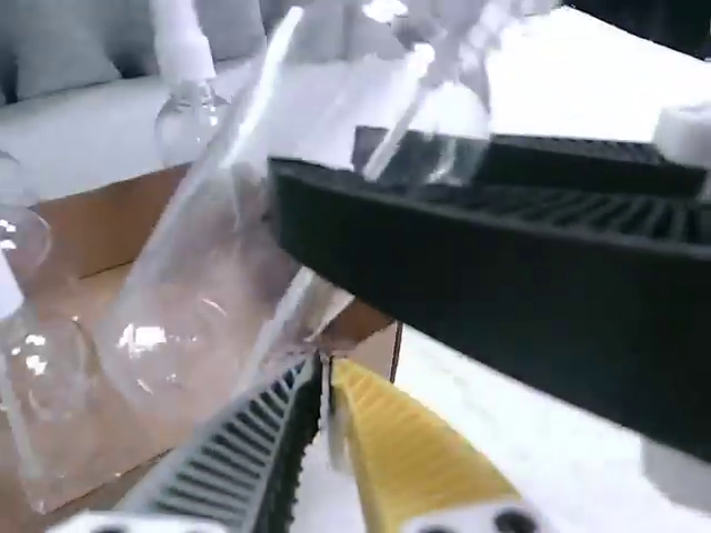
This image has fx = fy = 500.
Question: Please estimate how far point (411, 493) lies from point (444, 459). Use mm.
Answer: 11

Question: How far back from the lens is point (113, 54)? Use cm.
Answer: 36.2

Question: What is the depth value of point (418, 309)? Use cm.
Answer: 6.1

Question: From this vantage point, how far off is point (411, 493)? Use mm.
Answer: 84

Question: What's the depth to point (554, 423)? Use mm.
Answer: 215

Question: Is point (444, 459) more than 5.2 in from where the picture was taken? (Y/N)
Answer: N

